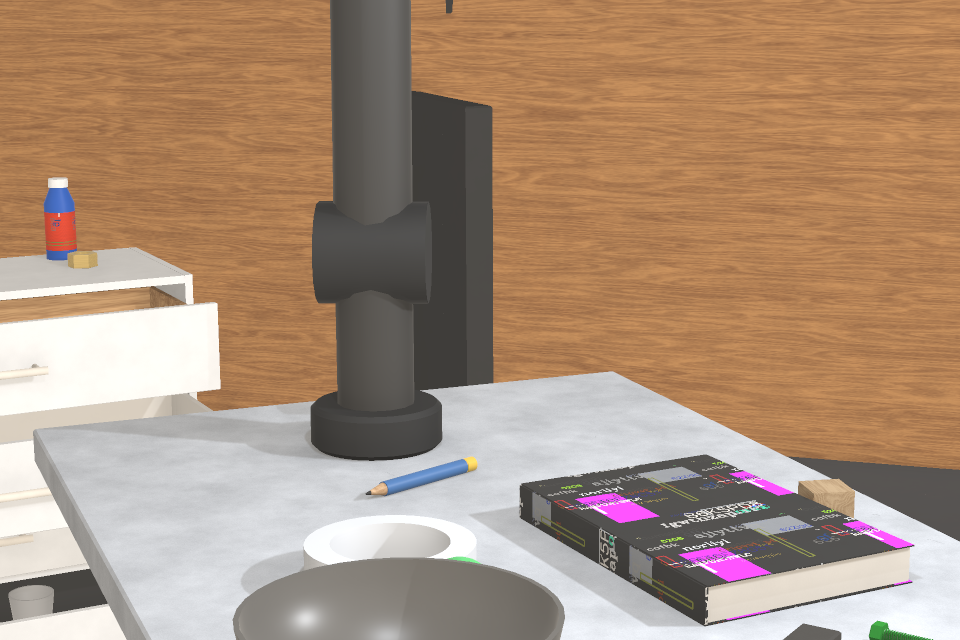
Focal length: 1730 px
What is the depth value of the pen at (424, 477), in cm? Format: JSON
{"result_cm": 128.0}
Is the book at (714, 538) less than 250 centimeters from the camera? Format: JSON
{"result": true}
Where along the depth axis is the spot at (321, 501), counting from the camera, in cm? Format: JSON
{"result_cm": 124.9}
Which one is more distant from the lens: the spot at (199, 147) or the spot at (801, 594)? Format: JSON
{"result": "spot at (199, 147)"}
